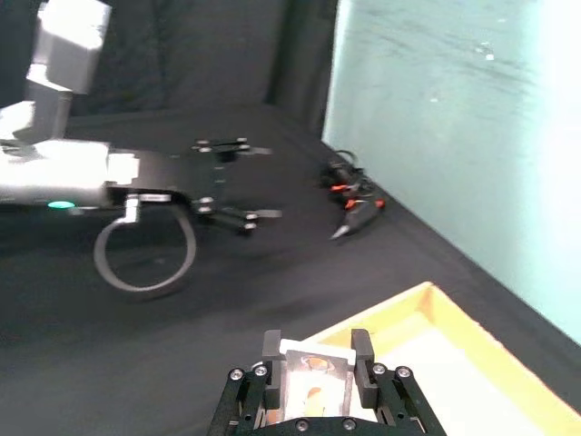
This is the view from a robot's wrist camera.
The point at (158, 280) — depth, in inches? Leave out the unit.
14.5

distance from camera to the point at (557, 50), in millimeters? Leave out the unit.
561

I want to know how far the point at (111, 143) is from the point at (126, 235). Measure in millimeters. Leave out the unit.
251

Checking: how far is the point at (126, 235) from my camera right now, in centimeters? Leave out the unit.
41.0

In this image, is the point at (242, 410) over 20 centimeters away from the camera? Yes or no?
No

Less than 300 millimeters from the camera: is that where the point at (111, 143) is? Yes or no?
No

